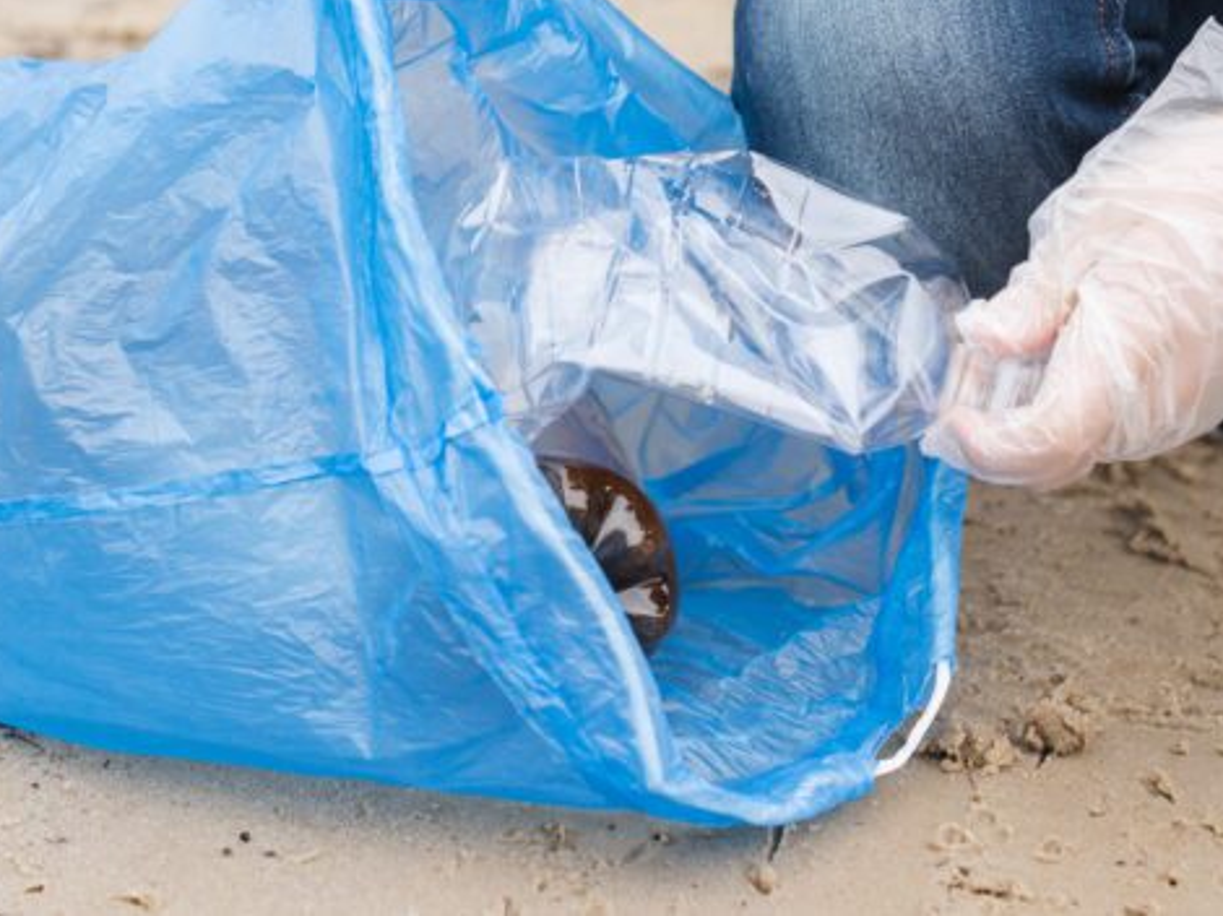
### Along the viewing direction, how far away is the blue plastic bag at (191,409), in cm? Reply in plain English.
From the viewpoint of this photo, the blue plastic bag at (191,409) is 111.3 cm away.

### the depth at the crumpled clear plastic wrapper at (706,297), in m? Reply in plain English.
Seen from the camera, the crumpled clear plastic wrapper at (706,297) lies at a depth of 1.160 m.

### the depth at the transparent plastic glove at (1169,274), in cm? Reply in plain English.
The transparent plastic glove at (1169,274) has a depth from the camera of 110.7 cm.

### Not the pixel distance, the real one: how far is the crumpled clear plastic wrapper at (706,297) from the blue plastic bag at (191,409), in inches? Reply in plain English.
The blue plastic bag at (191,409) lies at a distance from the crumpled clear plastic wrapper at (706,297) of about 6.8 in.

